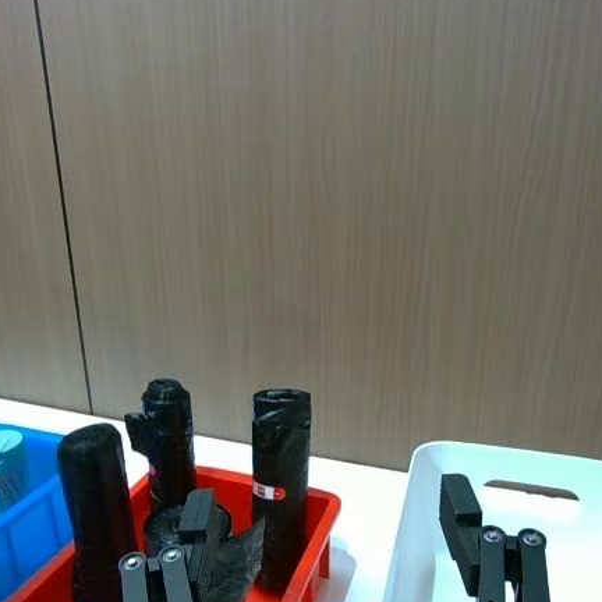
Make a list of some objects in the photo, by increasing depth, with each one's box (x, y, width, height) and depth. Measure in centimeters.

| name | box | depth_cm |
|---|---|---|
| black plastic bag roll | [252, 389, 59, 203] | 41.4 |
| black plastic bag roll | [125, 379, 70, 131] | 44.2 |

